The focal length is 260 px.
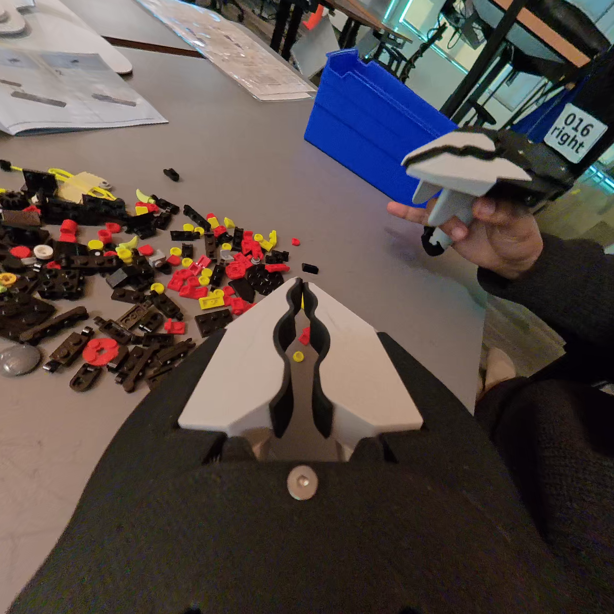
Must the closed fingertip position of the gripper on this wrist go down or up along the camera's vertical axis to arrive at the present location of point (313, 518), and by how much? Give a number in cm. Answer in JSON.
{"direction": "down", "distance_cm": 5.2}

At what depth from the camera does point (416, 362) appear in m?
0.083

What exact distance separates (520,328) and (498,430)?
7.448 feet

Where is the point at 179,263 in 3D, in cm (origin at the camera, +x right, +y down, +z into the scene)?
(-9.6, -3.3, 19.5)

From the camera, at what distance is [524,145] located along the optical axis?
0.226m

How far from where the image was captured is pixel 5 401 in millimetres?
119

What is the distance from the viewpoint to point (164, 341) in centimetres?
15.9

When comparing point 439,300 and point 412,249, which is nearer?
point 439,300

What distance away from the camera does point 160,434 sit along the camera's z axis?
0.203 feet

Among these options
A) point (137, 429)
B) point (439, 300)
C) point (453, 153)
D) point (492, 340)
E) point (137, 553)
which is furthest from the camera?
point (492, 340)

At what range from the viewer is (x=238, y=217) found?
9.89 inches

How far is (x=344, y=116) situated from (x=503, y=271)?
0.299 meters

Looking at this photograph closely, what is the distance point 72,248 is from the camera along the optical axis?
162mm

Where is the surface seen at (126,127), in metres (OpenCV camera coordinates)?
(-0.175, -0.174, 0.250)

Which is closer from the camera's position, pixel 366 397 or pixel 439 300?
pixel 366 397

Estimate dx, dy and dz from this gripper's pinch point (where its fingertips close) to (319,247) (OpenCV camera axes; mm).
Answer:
(14, -51, 128)

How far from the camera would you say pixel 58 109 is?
22.1cm

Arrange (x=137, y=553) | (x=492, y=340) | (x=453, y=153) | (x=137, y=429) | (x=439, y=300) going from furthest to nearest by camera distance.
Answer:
(x=492, y=340), (x=439, y=300), (x=453, y=153), (x=137, y=429), (x=137, y=553)

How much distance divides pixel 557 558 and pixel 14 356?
1.033 feet

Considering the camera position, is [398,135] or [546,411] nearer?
[546,411]

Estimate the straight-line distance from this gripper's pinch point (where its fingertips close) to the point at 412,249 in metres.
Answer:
0.275

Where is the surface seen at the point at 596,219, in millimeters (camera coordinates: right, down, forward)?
(3563, -1077, 3173)

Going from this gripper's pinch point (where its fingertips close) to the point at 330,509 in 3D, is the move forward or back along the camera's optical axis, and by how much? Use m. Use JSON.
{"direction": "back", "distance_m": 0.106}

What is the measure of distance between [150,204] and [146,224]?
21mm

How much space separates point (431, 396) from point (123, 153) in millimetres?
303

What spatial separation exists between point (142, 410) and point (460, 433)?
3.17 inches

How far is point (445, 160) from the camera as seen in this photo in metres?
0.186
